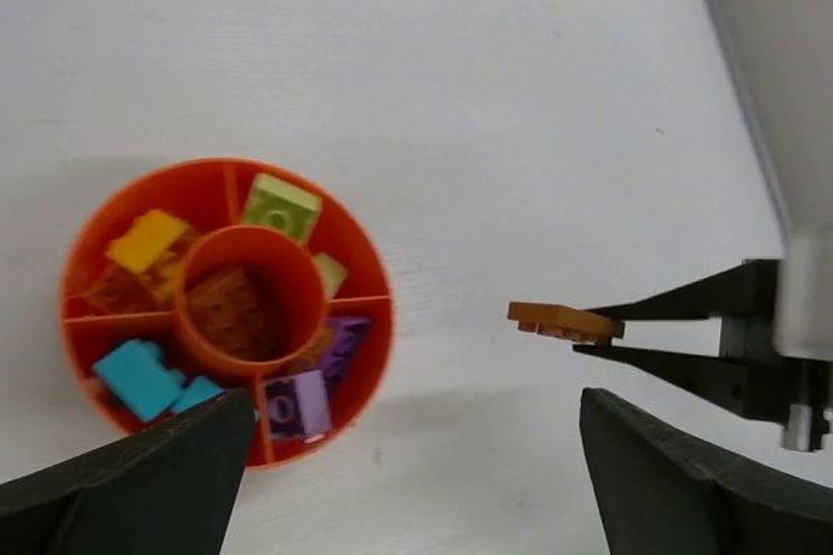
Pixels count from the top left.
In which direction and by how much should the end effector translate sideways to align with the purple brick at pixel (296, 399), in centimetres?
Left: 6 centimeters
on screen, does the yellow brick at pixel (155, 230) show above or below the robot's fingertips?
Above
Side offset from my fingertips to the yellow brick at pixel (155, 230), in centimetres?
Left: 12 centimeters
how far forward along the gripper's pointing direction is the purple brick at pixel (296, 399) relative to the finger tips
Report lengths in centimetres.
6 centimeters
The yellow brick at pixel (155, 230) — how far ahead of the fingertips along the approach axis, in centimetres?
12 centimeters
